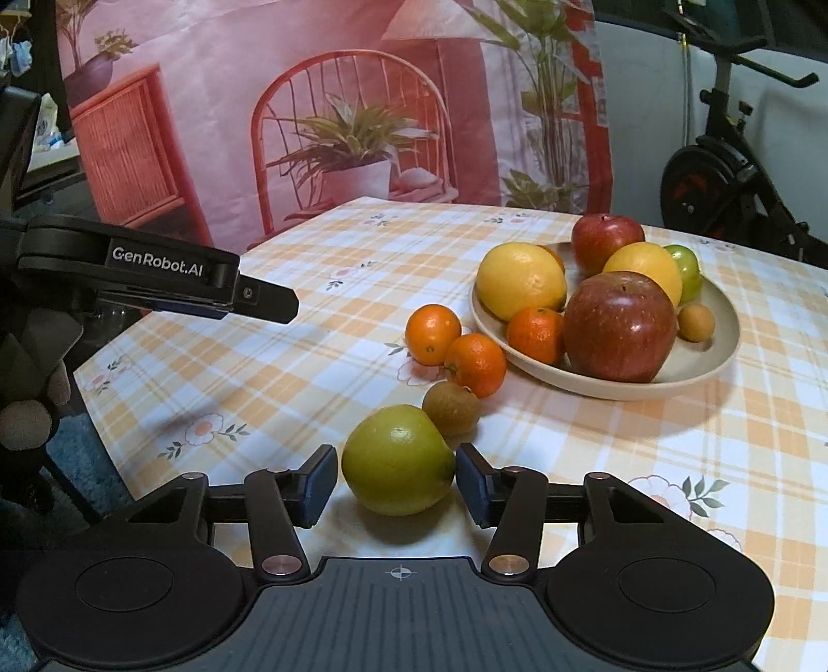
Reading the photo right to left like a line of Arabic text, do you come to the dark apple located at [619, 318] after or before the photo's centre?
Before.
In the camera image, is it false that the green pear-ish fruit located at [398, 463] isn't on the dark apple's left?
Yes.
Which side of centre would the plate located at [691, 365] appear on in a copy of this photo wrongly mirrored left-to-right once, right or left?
Left.
